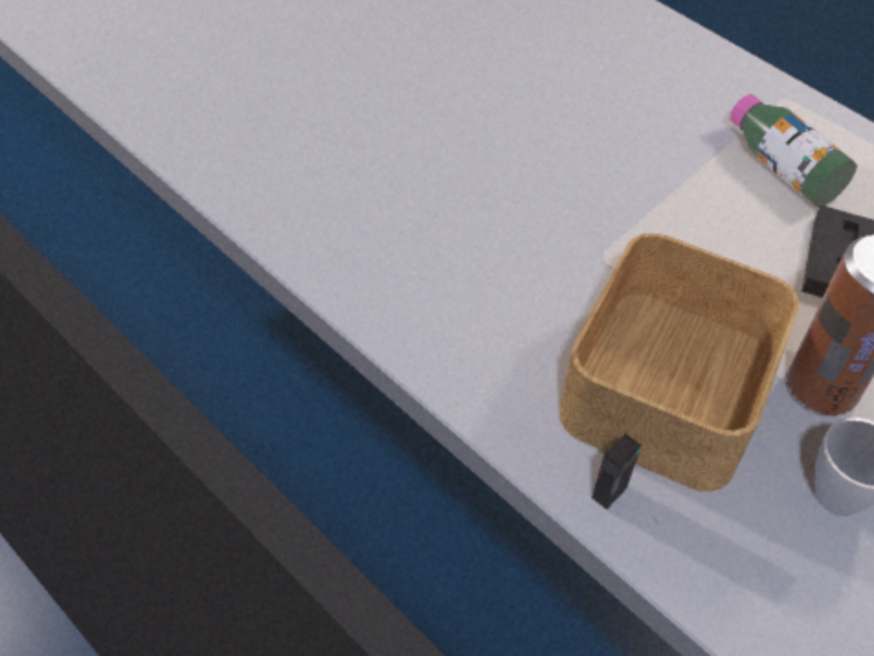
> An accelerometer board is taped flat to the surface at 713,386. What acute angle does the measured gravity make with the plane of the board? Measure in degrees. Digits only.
90
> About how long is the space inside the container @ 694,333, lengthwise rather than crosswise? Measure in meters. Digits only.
0.14
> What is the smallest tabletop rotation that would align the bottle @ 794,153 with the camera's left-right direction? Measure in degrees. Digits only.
58
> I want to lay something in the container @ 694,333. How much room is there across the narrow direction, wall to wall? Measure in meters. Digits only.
0.12
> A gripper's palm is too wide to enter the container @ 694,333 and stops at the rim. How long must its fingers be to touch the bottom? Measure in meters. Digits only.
0.06
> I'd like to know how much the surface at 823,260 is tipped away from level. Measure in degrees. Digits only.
0
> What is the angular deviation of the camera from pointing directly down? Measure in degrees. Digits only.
39
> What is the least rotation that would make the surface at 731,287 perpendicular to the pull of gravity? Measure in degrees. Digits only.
90
